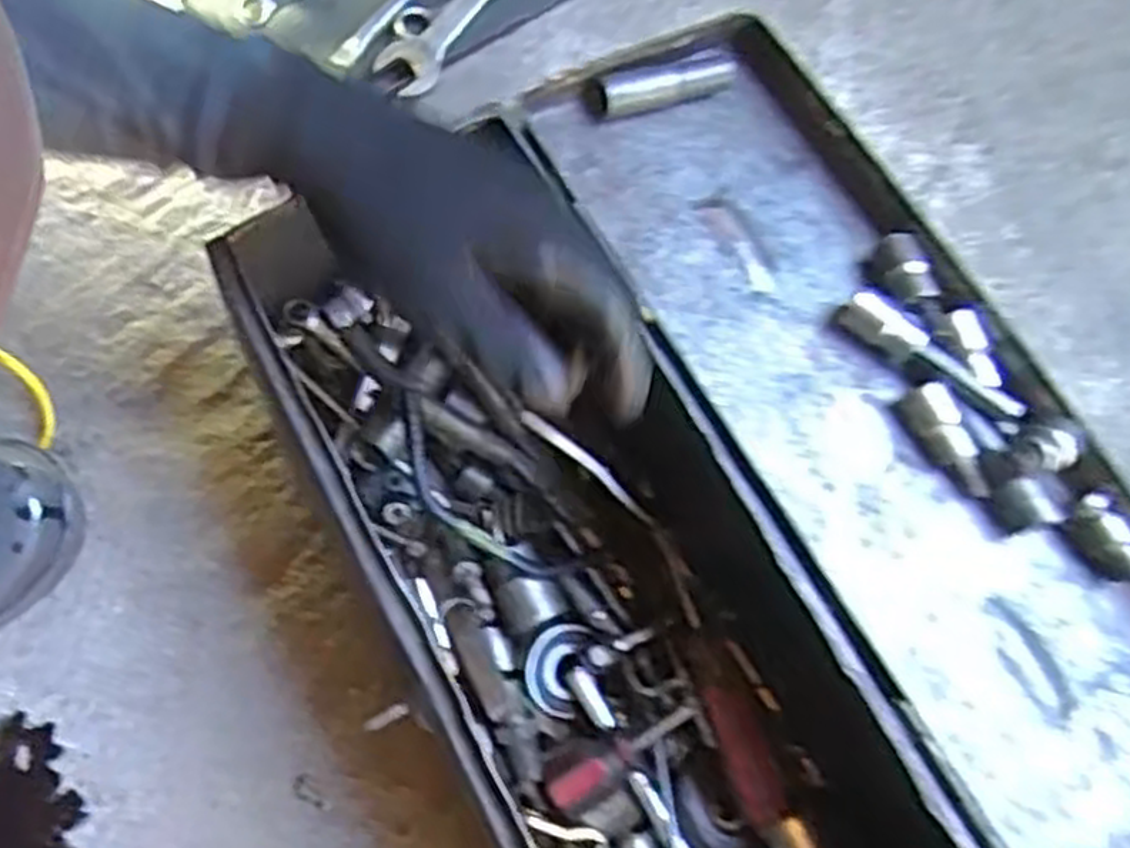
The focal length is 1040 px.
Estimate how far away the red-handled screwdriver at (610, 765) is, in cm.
49.4
